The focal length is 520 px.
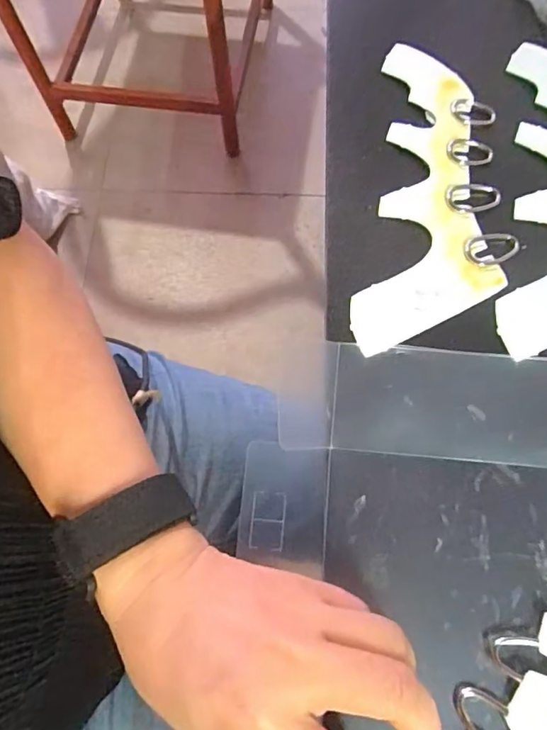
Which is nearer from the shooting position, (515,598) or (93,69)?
(515,598)

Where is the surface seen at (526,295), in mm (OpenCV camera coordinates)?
(143, -39, 293)

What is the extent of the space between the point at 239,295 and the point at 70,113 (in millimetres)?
614

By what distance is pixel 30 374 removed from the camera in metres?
0.229

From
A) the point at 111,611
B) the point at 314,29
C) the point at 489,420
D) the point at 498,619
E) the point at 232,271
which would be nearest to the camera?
the point at 111,611

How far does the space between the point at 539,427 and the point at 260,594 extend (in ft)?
0.546

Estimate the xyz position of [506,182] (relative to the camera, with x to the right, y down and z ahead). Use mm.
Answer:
(145, -113, 321)

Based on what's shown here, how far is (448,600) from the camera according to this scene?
246 millimetres

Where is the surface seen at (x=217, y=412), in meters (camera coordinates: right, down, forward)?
(-0.048, 0.040, 0.436)

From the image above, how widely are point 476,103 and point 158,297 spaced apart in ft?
2.865

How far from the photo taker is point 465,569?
25.0 centimetres

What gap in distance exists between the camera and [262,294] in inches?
44.02

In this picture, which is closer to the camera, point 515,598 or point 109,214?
point 515,598

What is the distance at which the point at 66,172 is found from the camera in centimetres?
127.4

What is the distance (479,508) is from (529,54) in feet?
0.987

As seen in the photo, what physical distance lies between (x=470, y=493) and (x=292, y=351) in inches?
31.86

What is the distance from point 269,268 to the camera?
1143mm

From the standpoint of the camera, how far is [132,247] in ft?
3.793

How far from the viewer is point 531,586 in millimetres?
247

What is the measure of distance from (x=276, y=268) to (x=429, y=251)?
2.808ft

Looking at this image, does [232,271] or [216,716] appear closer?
[216,716]

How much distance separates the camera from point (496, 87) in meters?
0.351

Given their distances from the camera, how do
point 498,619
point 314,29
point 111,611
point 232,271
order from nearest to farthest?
1. point 111,611
2. point 498,619
3. point 232,271
4. point 314,29
